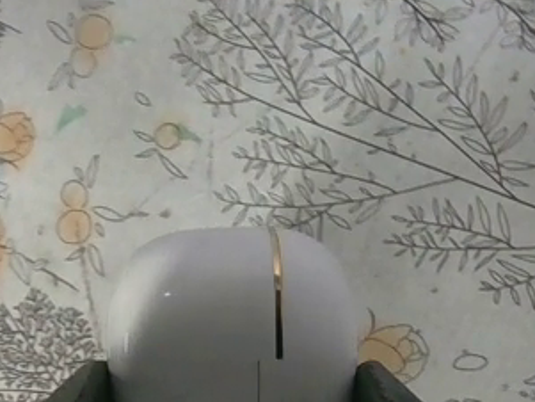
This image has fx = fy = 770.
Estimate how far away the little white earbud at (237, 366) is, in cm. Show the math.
Physical size ≈ 4.3 cm
Opposite edges: (109, 366), (356, 366)
Size in pixels = 356 - 109 = 247 px
Depth = focal length × physical size / size in pixels = 770 × 4.3 / 247 = 13.4 cm
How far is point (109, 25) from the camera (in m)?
0.238
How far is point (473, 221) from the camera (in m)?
0.199
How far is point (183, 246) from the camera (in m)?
0.135
